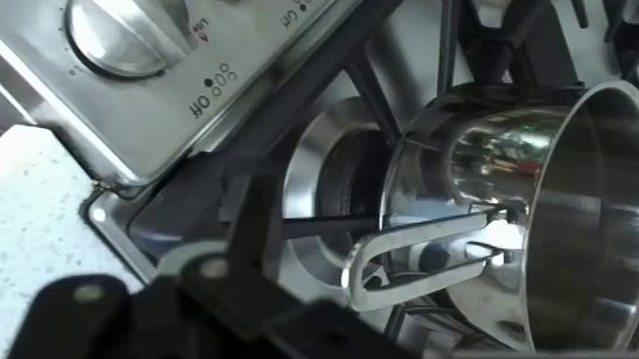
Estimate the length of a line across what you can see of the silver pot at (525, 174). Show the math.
True size: about 13.0 cm
Opposite edges: (491, 335), (517, 91)
Apparent size = sqrt((517 - 491)^2 + (335 - 91)^2) = 245 px
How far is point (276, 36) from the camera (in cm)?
35.1
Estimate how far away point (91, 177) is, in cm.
32.3
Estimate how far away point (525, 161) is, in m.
0.34
